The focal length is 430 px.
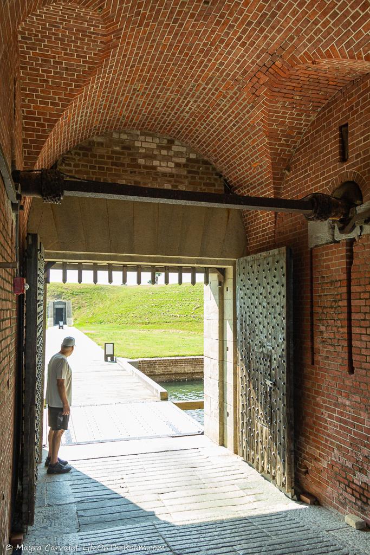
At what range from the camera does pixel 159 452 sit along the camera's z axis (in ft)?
22.4

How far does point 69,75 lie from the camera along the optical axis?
15.1 ft

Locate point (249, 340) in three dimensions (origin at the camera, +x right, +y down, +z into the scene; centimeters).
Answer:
(96, 94, 638)

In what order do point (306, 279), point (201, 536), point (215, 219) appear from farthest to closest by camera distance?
point (215, 219) > point (306, 279) > point (201, 536)

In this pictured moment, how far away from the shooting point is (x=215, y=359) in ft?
24.9

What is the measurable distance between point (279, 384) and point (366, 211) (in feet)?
7.97

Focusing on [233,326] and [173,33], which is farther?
[233,326]

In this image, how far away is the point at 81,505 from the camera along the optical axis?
4.89m

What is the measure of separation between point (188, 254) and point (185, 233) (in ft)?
1.05

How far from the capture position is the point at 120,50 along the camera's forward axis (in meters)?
4.59

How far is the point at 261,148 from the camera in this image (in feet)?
18.9

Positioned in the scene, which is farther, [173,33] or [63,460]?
[63,460]

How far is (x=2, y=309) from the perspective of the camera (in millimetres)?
2953

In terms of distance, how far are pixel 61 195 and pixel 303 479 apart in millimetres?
4383

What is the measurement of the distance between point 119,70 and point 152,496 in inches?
200

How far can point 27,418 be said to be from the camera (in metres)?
4.41

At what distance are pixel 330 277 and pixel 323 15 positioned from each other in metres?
2.62

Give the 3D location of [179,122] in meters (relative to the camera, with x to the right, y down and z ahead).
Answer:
(-0.09, -2.32, 6.40)

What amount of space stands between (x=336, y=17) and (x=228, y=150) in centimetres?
262

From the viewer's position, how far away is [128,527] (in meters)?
4.32

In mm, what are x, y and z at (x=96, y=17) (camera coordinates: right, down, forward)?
(-838, -2466, 4055)

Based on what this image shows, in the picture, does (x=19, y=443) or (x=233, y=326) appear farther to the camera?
(x=233, y=326)

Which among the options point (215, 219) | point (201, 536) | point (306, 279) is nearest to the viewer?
point (201, 536)
